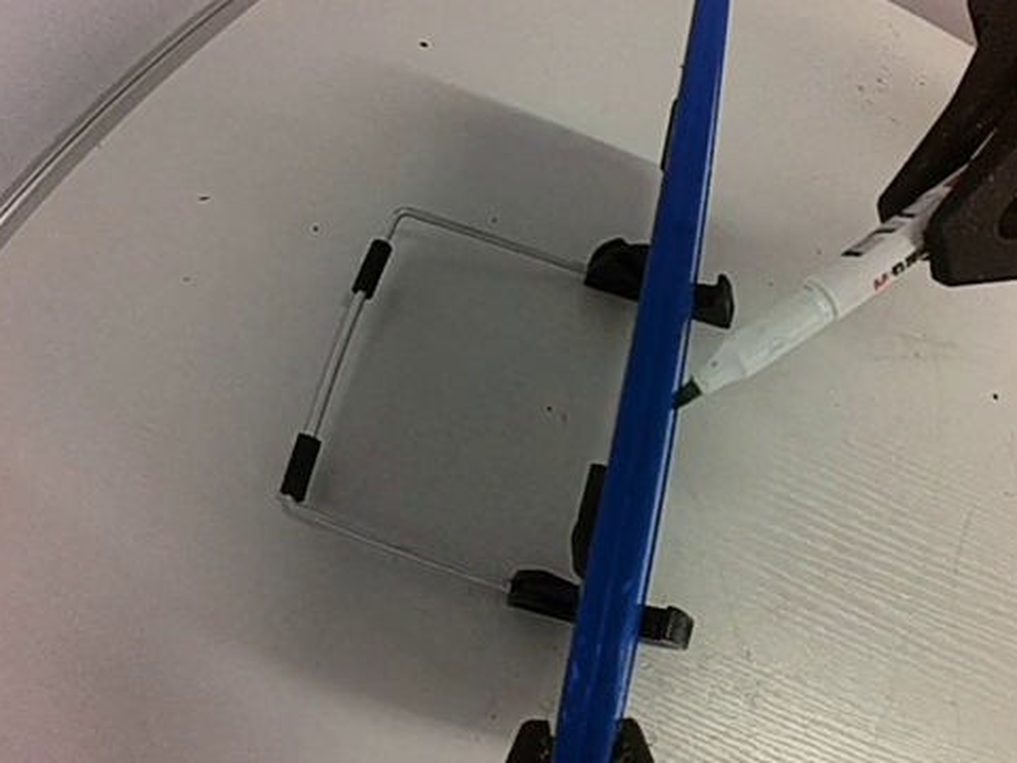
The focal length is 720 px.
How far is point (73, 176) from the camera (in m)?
0.34
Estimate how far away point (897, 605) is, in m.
0.30
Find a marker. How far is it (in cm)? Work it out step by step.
Location: (873, 261)
Edge pixels: (809, 276), (840, 319)
Span in the image = √((840 - 809)² + (319 - 276)²) = 53 px
Actual span ≈ 1.0 cm
Distance from the camera = focal length × actual span / span in the image = 720 × 1.0 / 53 = 13.6 cm
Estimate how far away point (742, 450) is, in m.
0.33
